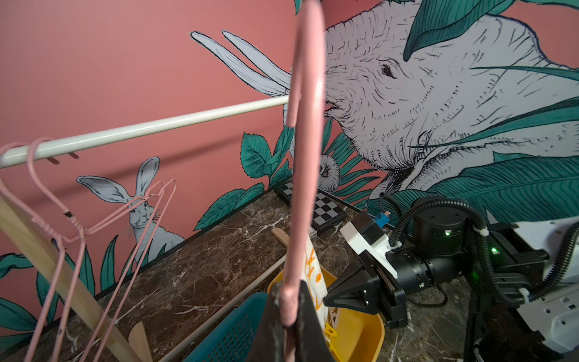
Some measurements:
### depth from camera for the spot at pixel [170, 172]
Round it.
59 centimetres

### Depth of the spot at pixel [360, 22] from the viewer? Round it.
66 centimetres

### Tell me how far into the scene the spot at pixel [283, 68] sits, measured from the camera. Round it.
78 centimetres

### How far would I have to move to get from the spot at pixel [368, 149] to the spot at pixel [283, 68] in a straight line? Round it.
44 centimetres

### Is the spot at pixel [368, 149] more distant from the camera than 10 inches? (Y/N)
Y

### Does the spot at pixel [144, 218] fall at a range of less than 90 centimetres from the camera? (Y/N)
Y

